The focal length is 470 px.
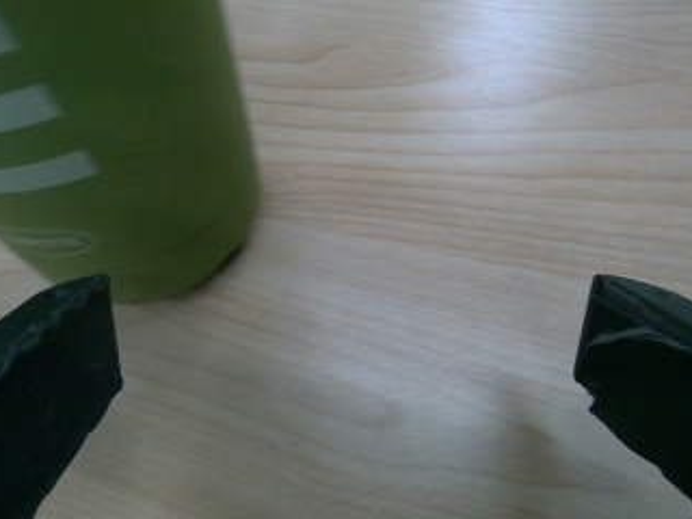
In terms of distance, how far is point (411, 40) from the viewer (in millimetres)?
185

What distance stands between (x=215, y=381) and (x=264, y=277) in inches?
1.24

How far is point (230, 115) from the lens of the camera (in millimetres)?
104

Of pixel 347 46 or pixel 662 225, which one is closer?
pixel 662 225

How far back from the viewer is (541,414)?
0.112 meters

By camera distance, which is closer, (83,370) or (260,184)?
(83,370)

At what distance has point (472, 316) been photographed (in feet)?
0.409

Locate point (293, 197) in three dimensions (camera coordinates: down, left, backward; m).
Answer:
(-0.019, 0.017, -0.146)

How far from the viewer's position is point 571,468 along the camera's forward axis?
0.106m

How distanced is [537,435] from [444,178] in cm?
7.7

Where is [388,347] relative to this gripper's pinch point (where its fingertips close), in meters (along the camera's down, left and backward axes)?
(0.016, -0.011, -0.008)

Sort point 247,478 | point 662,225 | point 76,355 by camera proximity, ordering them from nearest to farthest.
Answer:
1. point 76,355
2. point 247,478
3. point 662,225

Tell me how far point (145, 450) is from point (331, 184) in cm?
9.1

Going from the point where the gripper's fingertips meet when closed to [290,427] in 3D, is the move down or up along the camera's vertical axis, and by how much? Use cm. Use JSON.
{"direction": "down", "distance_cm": 3.3}

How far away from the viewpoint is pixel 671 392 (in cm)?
6.8

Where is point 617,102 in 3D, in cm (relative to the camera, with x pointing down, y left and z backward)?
(-5.2, -9.0, -16.4)

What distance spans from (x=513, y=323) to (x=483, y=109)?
79 mm

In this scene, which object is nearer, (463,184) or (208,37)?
(208,37)

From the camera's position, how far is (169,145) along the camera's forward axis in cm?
9.0

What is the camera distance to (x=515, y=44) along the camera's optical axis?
18.1 cm

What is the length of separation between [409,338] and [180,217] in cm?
6.4

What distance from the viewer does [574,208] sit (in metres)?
0.142

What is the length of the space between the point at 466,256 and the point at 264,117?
0.278 feet

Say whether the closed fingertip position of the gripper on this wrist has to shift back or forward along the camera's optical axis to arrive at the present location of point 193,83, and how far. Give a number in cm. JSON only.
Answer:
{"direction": "back", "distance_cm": 2.6}

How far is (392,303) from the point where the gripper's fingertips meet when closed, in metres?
0.020

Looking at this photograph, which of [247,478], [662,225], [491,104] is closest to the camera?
[247,478]

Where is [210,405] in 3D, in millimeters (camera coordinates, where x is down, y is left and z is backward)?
(36, 33, -113)
